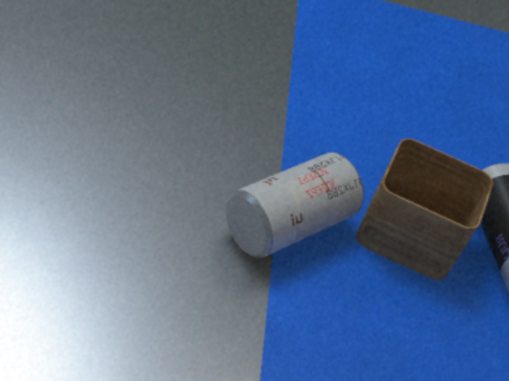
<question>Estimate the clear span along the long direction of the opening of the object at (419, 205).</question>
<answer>about 3.7 inches</answer>
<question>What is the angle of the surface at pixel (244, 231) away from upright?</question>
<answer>about 0°</answer>
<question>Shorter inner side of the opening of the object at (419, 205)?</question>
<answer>about 3.2 inches</answer>
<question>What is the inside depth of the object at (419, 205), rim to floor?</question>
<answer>about 3.1 inches</answer>
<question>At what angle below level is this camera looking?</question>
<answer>about 46°</answer>
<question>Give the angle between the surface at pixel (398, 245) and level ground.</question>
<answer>about 90°</answer>
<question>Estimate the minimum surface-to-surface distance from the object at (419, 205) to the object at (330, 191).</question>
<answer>about 0.3 inches</answer>
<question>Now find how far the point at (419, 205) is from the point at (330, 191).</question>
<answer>about 5.4 inches</answer>
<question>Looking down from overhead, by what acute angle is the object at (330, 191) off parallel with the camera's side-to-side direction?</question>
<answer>about 37°</answer>
